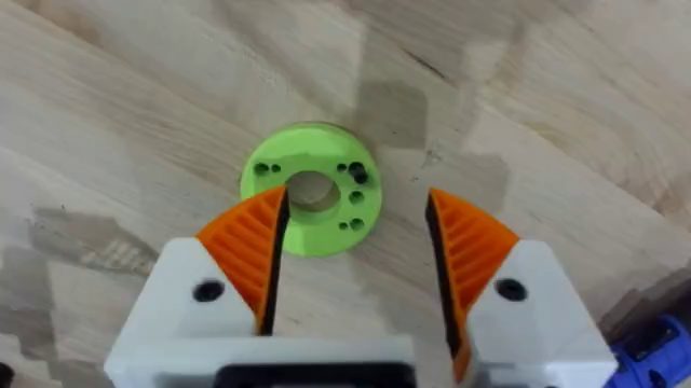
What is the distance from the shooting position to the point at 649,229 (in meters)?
0.273

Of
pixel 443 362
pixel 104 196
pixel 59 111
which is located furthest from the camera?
pixel 443 362

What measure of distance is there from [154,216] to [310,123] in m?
0.130

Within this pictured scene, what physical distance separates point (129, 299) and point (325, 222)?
17.4cm

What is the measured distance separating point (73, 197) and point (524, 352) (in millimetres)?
295

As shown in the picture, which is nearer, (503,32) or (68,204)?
(503,32)

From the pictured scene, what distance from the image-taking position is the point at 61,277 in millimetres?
297

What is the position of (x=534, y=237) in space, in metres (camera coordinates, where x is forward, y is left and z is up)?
(0.277, -0.130, -0.035)

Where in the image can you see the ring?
(313, 220)

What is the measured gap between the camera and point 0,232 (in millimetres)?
283

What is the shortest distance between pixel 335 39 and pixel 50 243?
0.822ft

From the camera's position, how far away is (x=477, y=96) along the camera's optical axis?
0.788 ft

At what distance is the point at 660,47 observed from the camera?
0.228 meters

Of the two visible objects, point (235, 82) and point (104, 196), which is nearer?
point (235, 82)

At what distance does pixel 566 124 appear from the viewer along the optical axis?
24.6cm

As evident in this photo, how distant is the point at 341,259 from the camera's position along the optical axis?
0.940 ft

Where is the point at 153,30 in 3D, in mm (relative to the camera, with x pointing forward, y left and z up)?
(229, 114, 92)

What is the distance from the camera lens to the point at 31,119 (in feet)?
0.822
